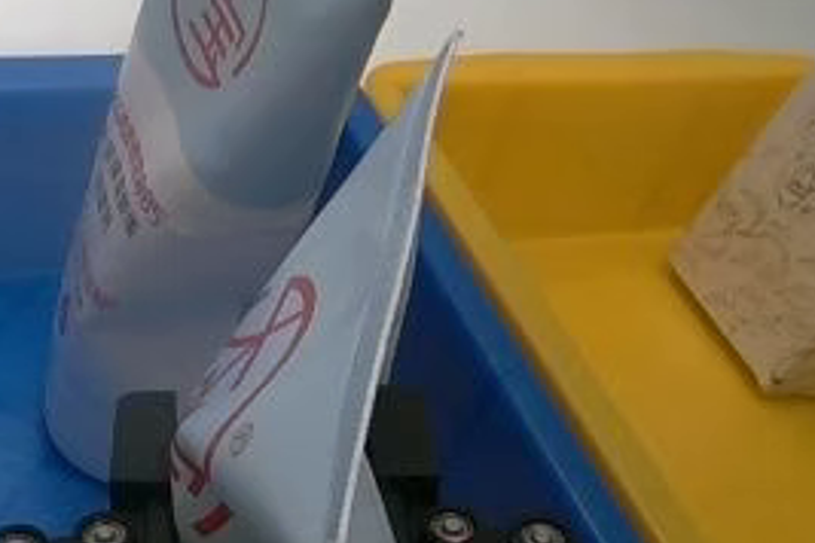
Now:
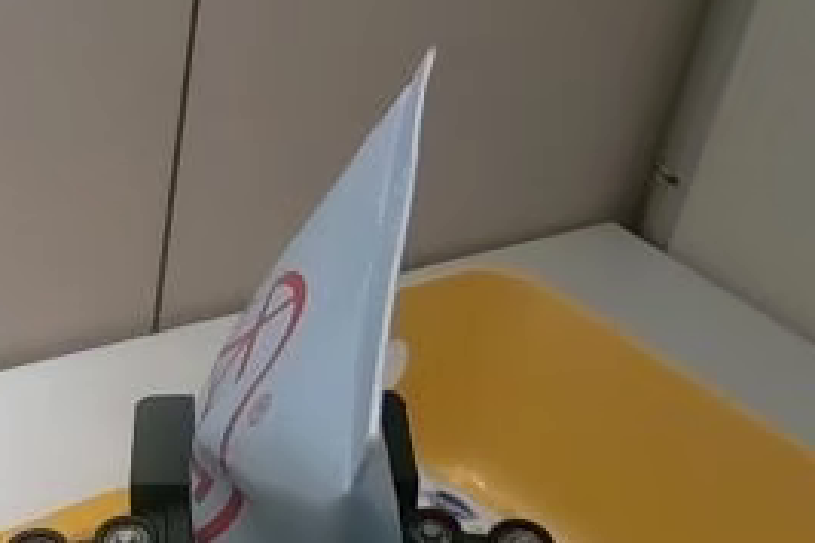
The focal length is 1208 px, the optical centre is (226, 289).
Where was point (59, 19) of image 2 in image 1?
out of view
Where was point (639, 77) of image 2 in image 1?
out of view
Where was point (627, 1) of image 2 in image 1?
out of view
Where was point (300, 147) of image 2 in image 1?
out of view
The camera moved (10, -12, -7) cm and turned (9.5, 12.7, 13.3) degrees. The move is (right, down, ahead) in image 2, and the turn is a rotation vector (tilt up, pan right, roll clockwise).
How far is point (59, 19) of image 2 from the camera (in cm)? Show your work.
Match in image 1: out of view, so can't triangulate
Estimated depth ≈ 59.8 cm
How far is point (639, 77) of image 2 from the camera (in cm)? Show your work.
Match in image 1: out of view, so can't triangulate
Estimated depth ≈ 92.3 cm
